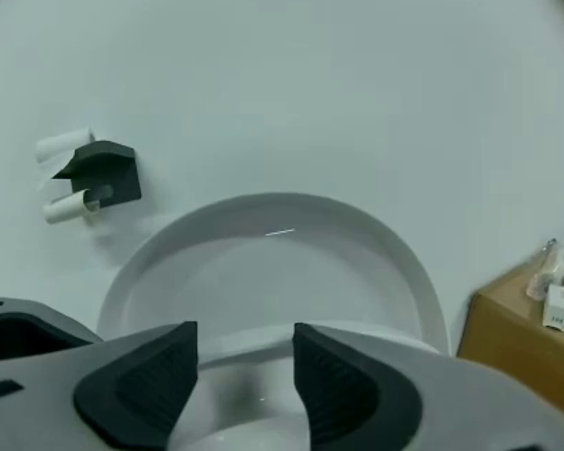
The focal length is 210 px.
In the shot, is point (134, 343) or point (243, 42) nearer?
point (134, 343)

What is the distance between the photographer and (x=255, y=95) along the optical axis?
0.335 meters

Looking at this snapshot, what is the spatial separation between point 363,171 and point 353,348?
356mm

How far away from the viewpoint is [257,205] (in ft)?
0.588

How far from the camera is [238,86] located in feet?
1.079

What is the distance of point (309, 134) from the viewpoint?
359mm

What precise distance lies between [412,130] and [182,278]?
47.5 centimetres

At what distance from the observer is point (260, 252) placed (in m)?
0.196

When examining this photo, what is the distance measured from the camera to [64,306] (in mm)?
343

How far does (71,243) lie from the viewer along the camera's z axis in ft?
1.068

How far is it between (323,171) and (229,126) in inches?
7.25

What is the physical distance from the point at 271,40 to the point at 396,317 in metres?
0.476

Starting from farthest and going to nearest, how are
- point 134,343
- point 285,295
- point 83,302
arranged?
point 83,302 > point 285,295 > point 134,343

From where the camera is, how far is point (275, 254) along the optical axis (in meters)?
0.198

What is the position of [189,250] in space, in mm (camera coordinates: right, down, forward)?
(-82, 23, 178)

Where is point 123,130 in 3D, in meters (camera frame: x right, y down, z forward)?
(-0.295, -0.183, 0.310)

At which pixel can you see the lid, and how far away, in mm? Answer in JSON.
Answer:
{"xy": [270, 247], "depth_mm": 197}

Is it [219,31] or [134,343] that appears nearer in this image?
[134,343]
